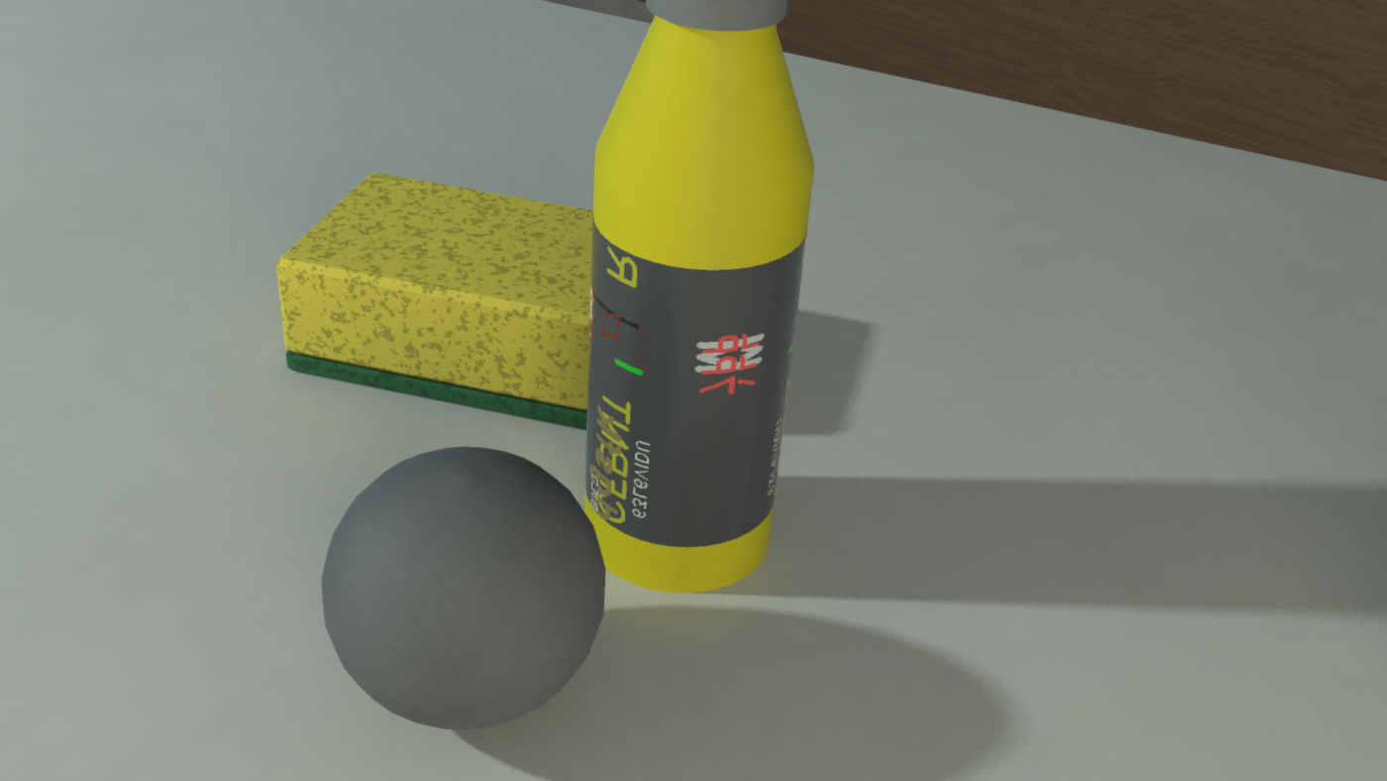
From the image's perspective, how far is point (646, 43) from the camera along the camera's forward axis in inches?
12.06

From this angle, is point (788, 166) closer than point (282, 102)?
Yes

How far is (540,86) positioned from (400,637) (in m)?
0.395

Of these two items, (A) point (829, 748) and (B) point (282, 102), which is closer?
(A) point (829, 748)

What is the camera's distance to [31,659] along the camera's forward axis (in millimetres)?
330

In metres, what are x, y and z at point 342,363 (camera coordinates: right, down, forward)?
(-0.105, -0.008, 0.430)

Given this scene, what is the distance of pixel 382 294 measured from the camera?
41.1cm

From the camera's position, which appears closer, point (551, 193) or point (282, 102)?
point (551, 193)

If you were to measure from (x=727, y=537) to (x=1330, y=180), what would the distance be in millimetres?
380

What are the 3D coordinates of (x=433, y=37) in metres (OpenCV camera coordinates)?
(-0.123, -0.166, 0.678)

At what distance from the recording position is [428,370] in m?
0.421

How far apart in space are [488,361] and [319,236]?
2.59 inches

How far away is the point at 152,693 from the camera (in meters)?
0.324

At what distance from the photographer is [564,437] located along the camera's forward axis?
0.416 m

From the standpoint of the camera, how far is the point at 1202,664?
0.354m

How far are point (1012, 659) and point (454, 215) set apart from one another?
0.704 ft

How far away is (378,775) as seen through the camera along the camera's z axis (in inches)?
12.13

